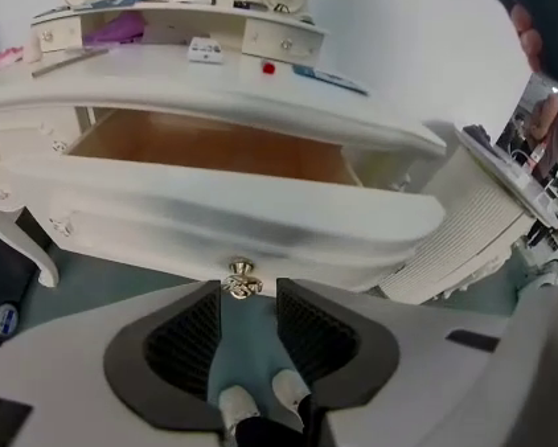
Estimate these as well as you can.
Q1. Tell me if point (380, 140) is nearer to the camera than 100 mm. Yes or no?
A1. no

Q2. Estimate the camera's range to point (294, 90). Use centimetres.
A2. approx. 18.0 cm

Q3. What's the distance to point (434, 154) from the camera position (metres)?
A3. approx. 0.225 m

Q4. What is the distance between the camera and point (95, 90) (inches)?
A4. approx. 4.3 in

